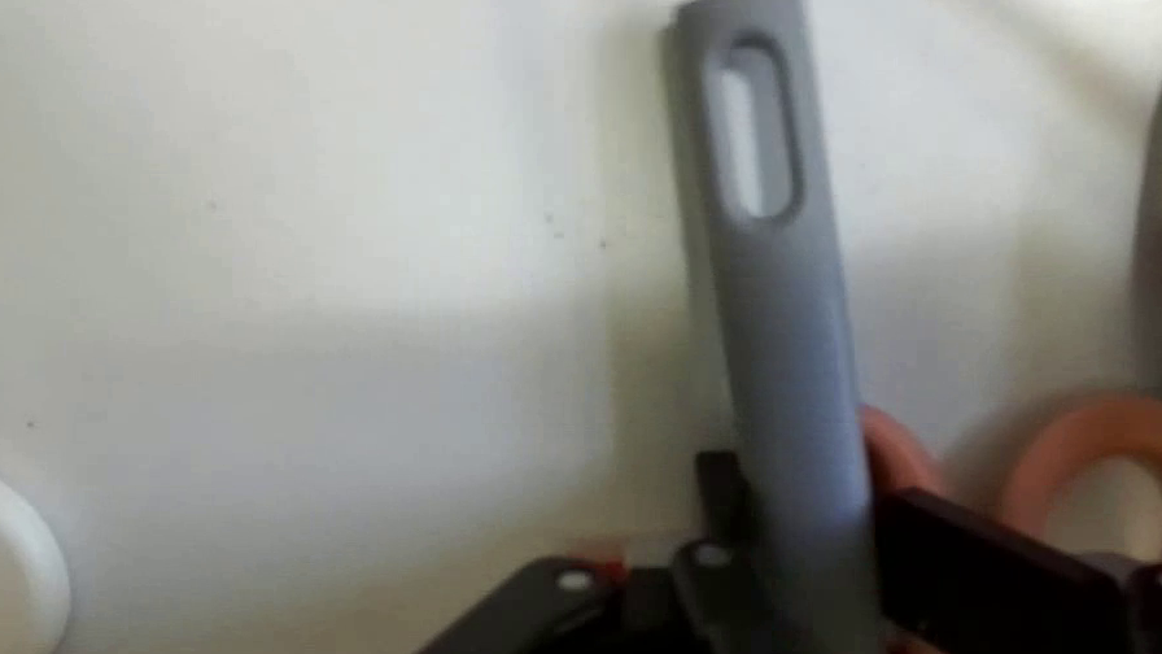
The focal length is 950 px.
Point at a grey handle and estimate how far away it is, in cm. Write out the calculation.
Pixel: (738, 31)
Opposite edges: (727, 367), (850, 348)
Apparent size = sqrt((850 - 727)**2 + (367 - 348)**2) = 124 px
Real size ~ 1.9 cm
Distance from the camera = focal length * real size / apparent size = 950 * 1.9 / 124 = 14.6 cm
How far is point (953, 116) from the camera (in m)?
0.150
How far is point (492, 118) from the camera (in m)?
0.158
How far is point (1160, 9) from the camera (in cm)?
14.3
